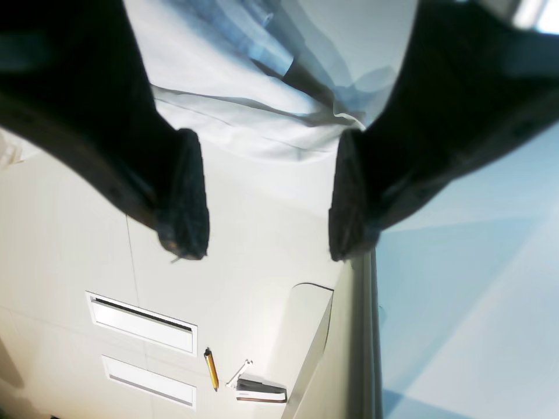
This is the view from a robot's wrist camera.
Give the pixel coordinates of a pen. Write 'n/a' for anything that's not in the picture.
212,369
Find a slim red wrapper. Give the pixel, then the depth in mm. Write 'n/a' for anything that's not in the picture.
n/a
